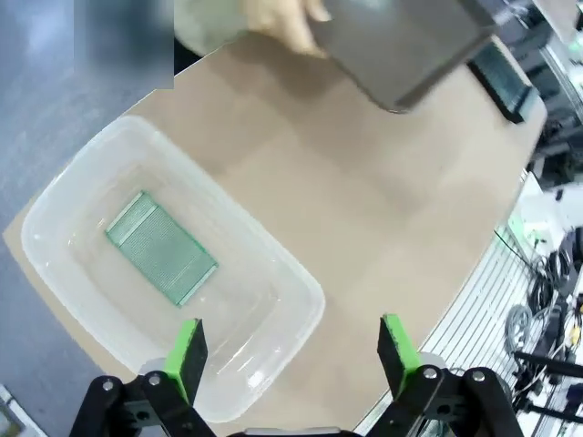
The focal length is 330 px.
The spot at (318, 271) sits 47.3 centimetres from the camera.
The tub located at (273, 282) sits 44.9 centimetres from the camera.
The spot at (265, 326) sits 44.0 centimetres from the camera.
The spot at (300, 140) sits 48.9 centimetres from the camera.
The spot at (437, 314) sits 52.7 centimetres from the camera.
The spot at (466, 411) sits 8.4 centimetres from the camera.
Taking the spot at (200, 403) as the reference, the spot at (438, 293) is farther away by 20.2 centimetres.
